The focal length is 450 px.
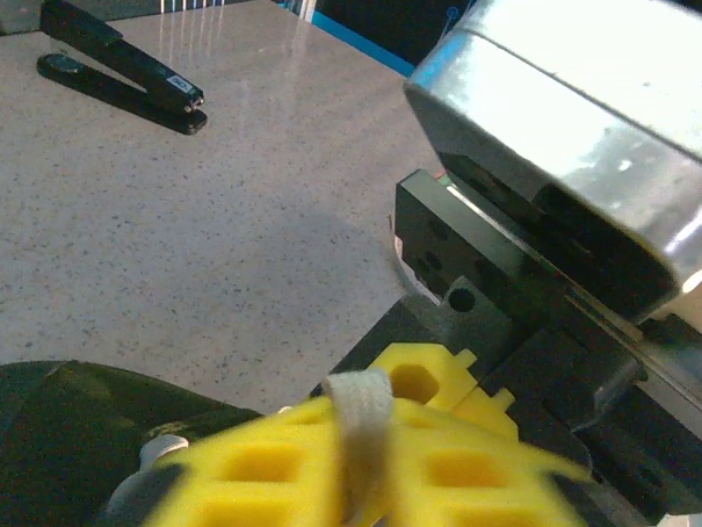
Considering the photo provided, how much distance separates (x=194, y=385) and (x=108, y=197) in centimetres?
16.8

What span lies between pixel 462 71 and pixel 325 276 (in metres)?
0.302

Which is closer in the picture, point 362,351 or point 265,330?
point 362,351

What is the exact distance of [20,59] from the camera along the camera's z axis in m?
0.416

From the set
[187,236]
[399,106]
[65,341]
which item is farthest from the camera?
[399,106]

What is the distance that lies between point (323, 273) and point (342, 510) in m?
0.276

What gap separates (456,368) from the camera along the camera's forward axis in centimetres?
9.8

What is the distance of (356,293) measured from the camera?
1.154 feet

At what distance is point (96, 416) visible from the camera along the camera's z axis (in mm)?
201

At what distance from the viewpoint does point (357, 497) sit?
0.082 meters

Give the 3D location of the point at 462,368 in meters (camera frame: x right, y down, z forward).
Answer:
(0.024, 0.023, 0.098)

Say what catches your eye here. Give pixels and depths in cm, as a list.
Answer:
- shoe (57,444): 18.9 cm

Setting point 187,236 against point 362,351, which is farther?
point 187,236

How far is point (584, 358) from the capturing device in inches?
3.62

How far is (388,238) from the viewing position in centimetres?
40.7

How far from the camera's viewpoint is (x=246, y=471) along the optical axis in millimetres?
74

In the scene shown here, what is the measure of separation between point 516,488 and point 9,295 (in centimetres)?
30.3

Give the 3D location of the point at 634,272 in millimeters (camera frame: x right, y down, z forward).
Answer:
(33, 1, 51)
